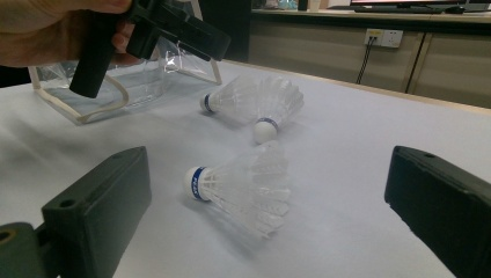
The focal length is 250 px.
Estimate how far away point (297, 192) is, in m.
0.210
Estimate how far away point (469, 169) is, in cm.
23.7
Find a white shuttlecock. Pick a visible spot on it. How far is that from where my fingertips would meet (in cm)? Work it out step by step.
Where the fingertips would meet: at (265, 153), depth ≈ 11.2 cm
White shuttlecock: at (246, 184), depth ≈ 16.2 cm
Forward = object depth - fingertip depth = 16.2 - 11.2 = 5.0 cm
Right of the fingertips ≈ -0.8 cm
Down from the fingertips ≈ 2.3 cm
Straight-line distance = √(forward² + right² + down²) = √(5.0² + (-0.8)² + 2.3²) = 5.6 cm
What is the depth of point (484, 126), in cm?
31.6
